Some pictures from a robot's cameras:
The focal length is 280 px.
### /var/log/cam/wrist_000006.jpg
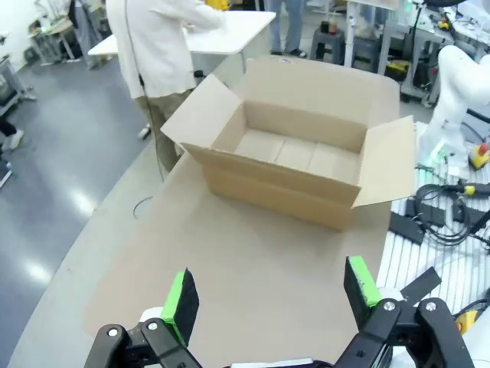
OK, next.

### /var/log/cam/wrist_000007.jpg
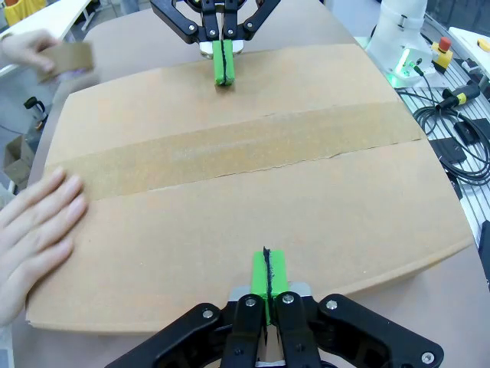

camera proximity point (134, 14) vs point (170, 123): Point (170, 123).
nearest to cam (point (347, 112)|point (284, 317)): Point (284, 317).
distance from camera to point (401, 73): 59.1 centimeters.
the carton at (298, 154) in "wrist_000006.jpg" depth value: 76.0 centimeters.
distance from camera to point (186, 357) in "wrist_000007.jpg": 8.8 centimeters.
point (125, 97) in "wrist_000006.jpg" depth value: 270.7 centimeters.
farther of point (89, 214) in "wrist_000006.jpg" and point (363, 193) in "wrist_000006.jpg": Point (89, 214) in "wrist_000006.jpg".
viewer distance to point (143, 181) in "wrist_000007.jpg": 19.4 centimeters.
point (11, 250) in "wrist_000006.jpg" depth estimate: 173.6 centimeters.
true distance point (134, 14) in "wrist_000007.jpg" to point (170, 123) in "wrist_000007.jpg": 58.7 centimeters.
